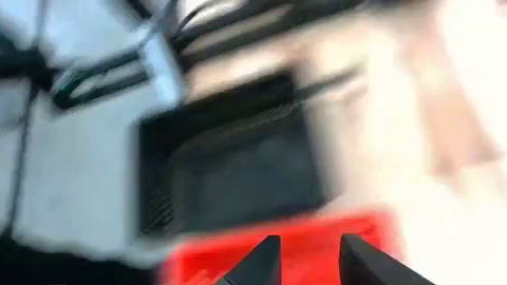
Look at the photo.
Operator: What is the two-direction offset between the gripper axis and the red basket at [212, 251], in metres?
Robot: left 0.056, down 0.071
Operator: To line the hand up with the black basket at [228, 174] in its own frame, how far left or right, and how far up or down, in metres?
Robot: left 0.052, down 0.035
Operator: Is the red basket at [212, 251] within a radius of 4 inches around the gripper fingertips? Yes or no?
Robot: No.
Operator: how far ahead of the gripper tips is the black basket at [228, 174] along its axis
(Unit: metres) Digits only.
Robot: 0.184
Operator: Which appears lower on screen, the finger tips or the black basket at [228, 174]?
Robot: The finger tips.
